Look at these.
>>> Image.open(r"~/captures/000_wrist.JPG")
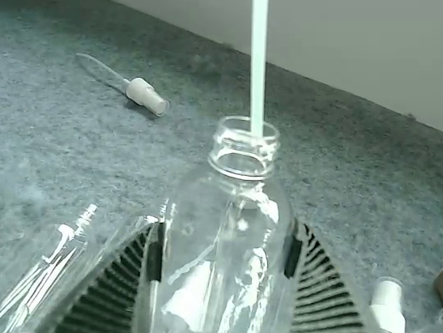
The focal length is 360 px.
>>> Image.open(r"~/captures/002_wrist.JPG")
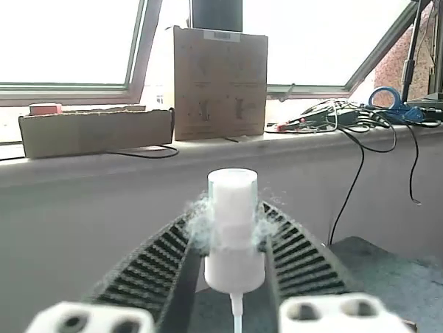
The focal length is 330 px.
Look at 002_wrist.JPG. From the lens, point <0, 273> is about 16.5 inches away.
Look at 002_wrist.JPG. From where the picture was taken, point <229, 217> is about 4.8 inches away.
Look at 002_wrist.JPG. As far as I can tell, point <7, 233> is 16.5 inches from the camera.
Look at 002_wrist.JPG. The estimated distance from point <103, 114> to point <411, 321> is 21.6 inches.
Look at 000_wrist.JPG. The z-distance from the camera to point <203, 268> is 5.0 inches.
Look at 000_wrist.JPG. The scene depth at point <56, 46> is 16.8 inches.
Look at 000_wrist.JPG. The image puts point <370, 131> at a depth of 15.6 inches.
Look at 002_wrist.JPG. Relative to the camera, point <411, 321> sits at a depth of 20.3 inches.
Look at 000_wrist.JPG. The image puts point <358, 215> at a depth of 11.7 inches.
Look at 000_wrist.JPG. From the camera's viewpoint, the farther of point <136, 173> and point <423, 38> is point <423, 38>.
